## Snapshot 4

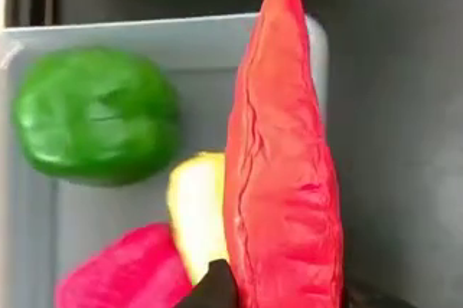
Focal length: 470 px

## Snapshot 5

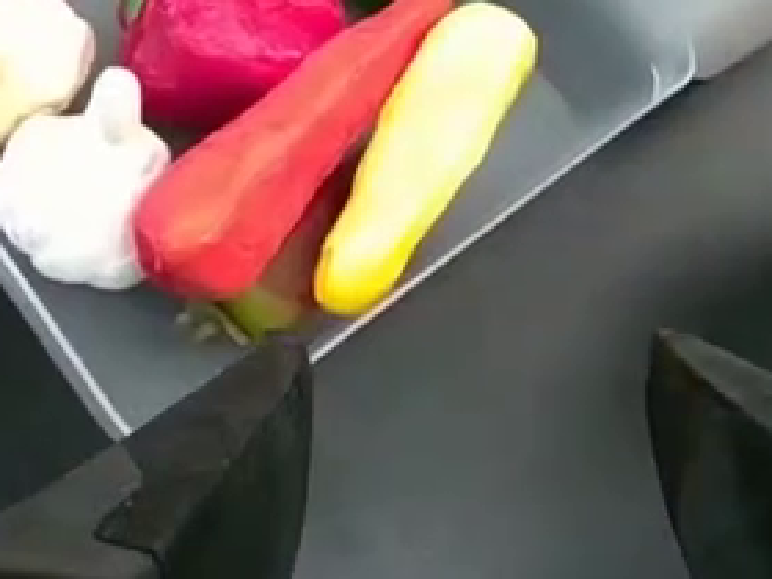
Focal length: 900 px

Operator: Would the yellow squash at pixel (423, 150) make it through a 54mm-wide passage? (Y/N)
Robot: Y.
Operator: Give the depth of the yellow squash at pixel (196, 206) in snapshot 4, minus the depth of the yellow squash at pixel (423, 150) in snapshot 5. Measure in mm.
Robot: -67mm.
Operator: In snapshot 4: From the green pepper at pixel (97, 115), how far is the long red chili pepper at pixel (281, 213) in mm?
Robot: 170mm.
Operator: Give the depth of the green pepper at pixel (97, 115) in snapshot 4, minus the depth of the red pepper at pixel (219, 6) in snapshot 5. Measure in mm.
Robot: -53mm.
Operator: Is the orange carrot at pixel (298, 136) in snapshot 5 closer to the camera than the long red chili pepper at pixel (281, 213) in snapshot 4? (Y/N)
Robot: N.
